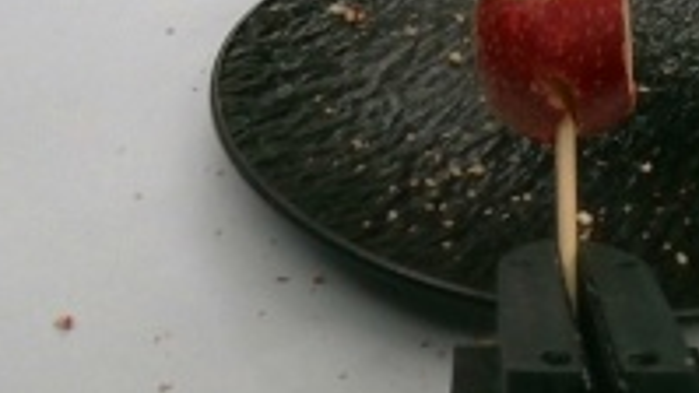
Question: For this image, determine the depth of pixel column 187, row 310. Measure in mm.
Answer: 191

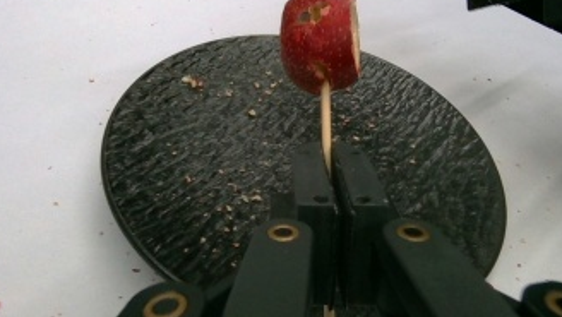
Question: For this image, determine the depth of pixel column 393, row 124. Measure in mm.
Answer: 235

